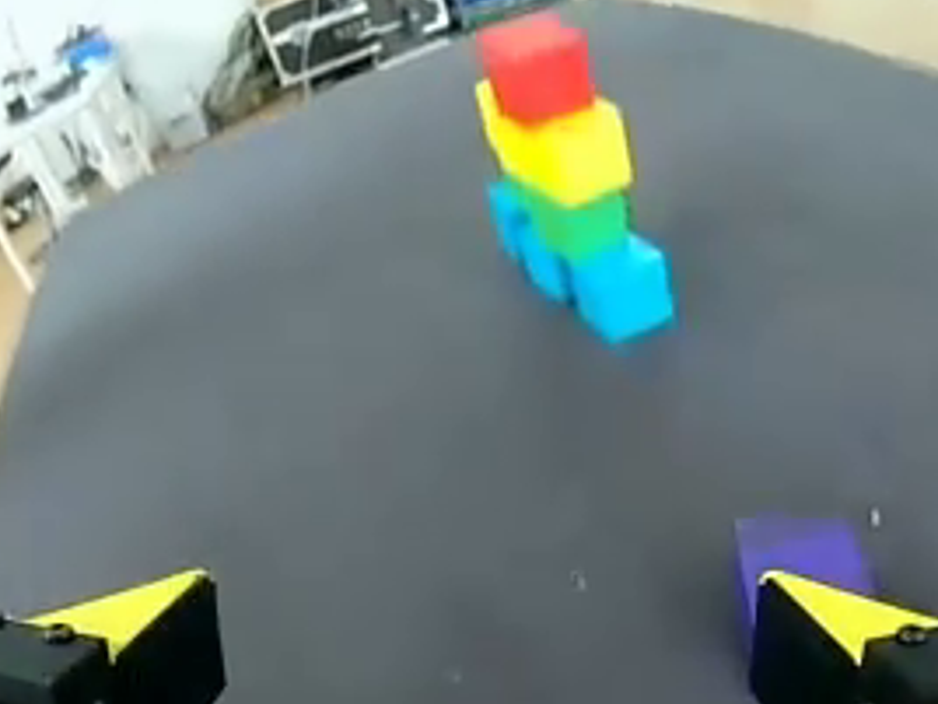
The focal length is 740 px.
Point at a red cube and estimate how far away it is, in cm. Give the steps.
Location: (533, 54)
Endpoints: (491, 82), (585, 54)
Apparent size = √((585 - 491)² + (82 - 54)²) = 98 px
Real size ≈ 3.7 cm
Depth = focal length × real size / apparent size = 740 × 3.7 / 98 = 27.9 cm
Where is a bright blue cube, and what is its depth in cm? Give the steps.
Location: (624, 299)
Endpoints: (606, 251), (643, 334)
Apparent size = √((643 - 606)² + (334 - 251)²) = 91 px
Real size ≈ 3.7 cm
Depth = focal length × real size / apparent size = 740 × 3.7 / 91 = 30.1 cm
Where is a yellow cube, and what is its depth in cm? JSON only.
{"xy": [572, 159], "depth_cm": 27.2}
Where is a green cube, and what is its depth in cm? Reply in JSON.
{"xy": [579, 229], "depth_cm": 28.8}
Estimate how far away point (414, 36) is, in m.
2.62
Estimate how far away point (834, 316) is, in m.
0.28
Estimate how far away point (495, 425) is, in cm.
27.9
